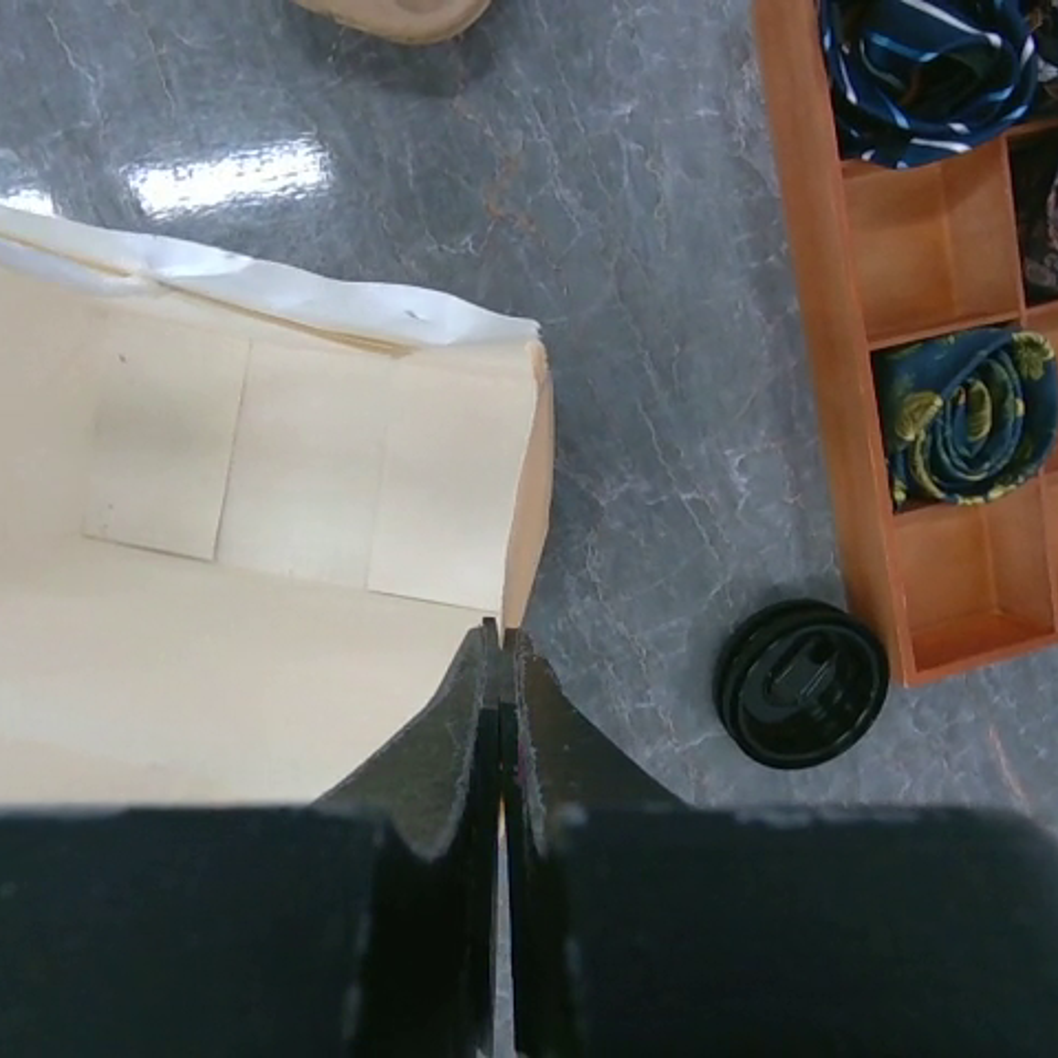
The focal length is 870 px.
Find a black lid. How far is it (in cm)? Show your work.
Location: (805, 671)
Edge pixels: (739, 743), (858, 624)
Size in pixels = √((858 - 739)² + (743 - 624)²) = 168 px
Real size ≈ 8.6 cm
Depth = focal length · real size / size in pixels = 870 · 8.6 / 168 = 44.5 cm
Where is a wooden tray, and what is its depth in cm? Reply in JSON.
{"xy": [902, 254], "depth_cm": 44.7}
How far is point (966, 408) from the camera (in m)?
0.423
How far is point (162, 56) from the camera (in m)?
0.384
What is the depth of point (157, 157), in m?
0.390
